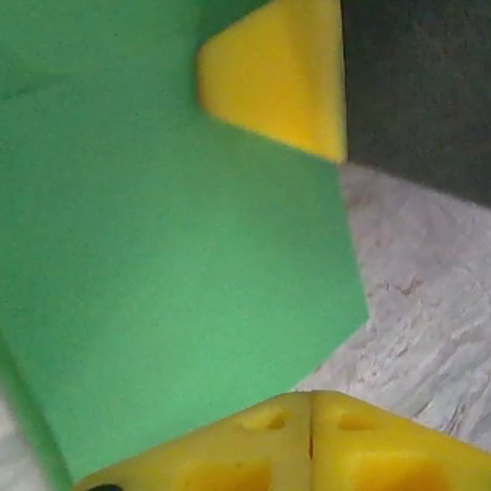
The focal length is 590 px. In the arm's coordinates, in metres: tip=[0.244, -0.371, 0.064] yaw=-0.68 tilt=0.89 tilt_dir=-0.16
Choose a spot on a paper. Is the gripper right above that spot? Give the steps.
Paper: at (112, 217)
Spot straight below the gripper: (141, 358)
Gap right in the image ≈ -0.007 m
Gap up in the image ≈ 0.031 m
Image right, in the arm's axes = (cos(yaw), sin(yaw)) = (cos(-0.68), sin(-0.68)) = (0.778, -0.629)
Image up, in the arm's axes = (-sin(yaw), cos(yaw)) = (0.629, 0.778)
Move = gap right · image right + gap up · image up = -0.007 · (0.778, -0.629) + 0.031 · (0.629, 0.778) = (0.014, 0.029) m
New position = tip + move = (0.244, -0.371) + (0.014, 0.029) = (0.258, -0.342) m
Length of the move = √(0.014² + 0.029²) = 0.032 m
Lined up (within 0.02 m)? 0.032 ≥ 0.02, so no
